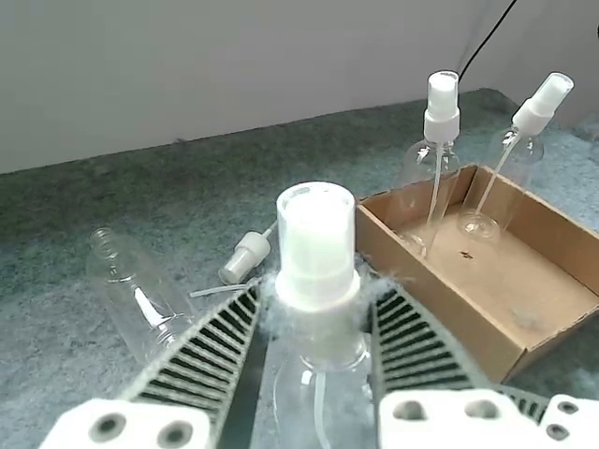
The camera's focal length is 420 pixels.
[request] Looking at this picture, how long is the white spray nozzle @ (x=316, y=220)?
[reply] 2.9 cm
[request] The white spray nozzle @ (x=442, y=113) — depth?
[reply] 27.7 cm
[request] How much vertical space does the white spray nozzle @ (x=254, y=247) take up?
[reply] 2.1 cm
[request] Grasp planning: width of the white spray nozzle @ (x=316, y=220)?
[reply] 1.8 cm
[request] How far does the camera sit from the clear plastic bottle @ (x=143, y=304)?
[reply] 29.1 cm
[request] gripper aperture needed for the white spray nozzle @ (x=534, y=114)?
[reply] 1.9 cm
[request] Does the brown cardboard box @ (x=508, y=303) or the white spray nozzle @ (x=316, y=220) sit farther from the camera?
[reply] The brown cardboard box
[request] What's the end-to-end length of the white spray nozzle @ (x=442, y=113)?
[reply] 4.5 cm
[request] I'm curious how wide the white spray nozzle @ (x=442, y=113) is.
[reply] 1.8 cm
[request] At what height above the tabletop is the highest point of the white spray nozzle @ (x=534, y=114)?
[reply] 14.6 cm
